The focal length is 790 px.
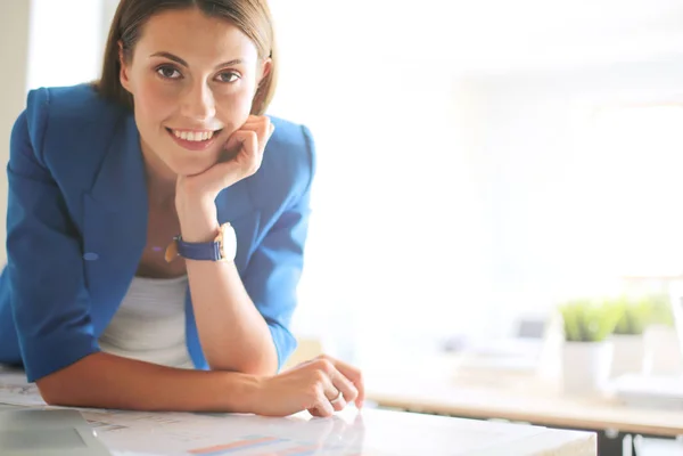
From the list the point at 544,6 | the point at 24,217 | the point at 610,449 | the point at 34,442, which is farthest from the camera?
the point at 544,6

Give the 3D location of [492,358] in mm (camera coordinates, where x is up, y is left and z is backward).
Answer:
(-510, -591, -3076)

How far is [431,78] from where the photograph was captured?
293 inches

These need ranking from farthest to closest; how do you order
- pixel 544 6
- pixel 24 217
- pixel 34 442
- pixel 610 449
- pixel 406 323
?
pixel 406 323, pixel 544 6, pixel 610 449, pixel 24 217, pixel 34 442

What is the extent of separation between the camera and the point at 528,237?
24.4 ft

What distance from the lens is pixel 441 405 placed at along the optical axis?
2102 mm

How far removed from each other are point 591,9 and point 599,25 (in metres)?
0.44

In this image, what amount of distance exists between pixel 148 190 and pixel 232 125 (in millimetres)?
211

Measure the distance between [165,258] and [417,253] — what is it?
5.99m

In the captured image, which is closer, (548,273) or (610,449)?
(610,449)

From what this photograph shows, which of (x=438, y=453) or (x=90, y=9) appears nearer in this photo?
(x=438, y=453)

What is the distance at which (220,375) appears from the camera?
3.67ft

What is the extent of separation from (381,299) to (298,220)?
5358 millimetres

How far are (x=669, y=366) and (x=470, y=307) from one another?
510 cm

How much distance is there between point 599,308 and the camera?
253 centimetres

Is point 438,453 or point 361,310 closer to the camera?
point 438,453

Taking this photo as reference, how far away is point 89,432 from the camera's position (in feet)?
2.80

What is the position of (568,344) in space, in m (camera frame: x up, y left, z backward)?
(-0.37, -0.71, -2.47)

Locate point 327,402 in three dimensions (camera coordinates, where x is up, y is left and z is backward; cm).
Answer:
(-23, 2, -106)

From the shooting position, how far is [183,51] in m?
1.06

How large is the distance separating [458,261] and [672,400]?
18.3 ft

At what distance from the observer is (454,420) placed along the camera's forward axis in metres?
1.04

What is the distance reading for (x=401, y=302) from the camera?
6.92 metres
